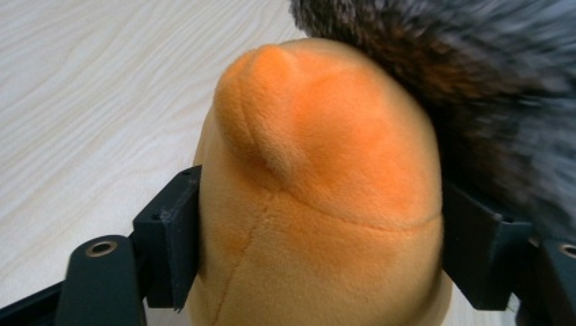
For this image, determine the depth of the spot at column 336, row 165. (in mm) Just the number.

62

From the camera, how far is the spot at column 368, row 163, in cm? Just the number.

6

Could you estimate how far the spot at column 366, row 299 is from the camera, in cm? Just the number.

6

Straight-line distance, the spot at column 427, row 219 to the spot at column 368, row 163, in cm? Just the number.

2

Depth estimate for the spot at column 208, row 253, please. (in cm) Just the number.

8

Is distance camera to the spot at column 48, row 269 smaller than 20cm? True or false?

True.

